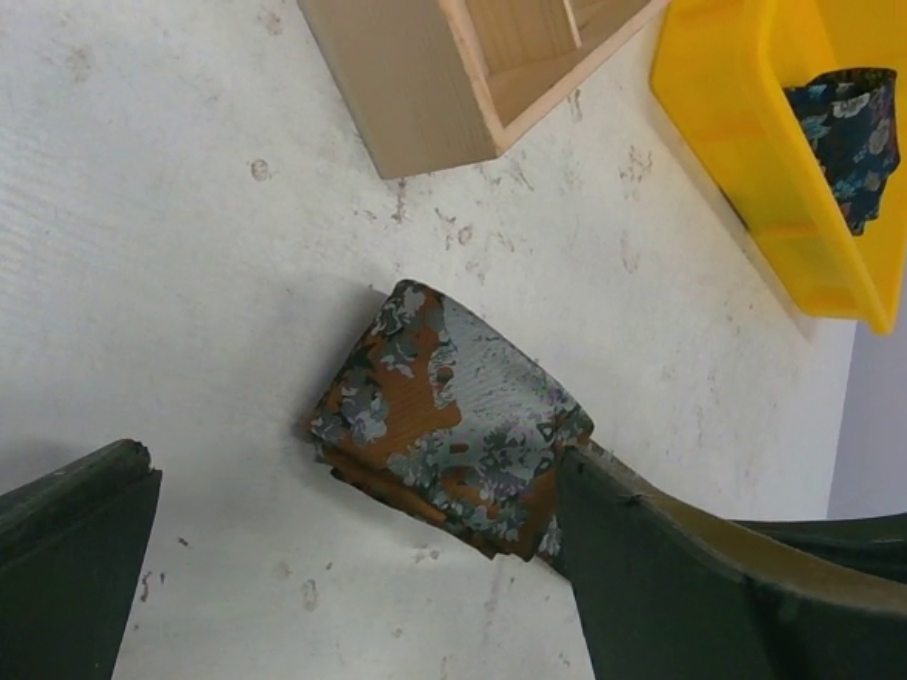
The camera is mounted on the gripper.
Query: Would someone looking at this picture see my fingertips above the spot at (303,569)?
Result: yes
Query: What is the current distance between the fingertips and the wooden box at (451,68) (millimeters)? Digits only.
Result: 120
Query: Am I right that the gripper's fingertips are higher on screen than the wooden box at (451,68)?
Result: no
